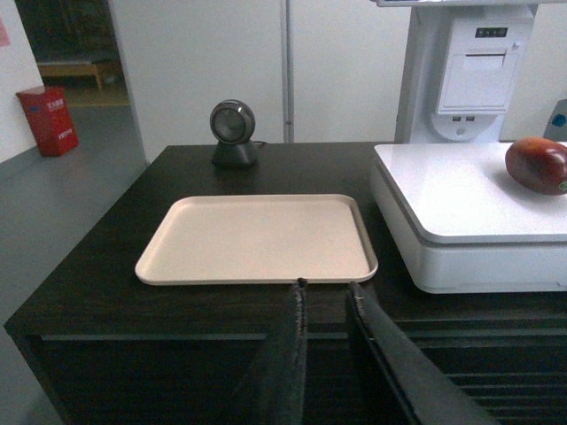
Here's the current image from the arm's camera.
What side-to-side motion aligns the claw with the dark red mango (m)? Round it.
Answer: right: 0.27 m
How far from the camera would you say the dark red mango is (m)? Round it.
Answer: roughly 0.40 m
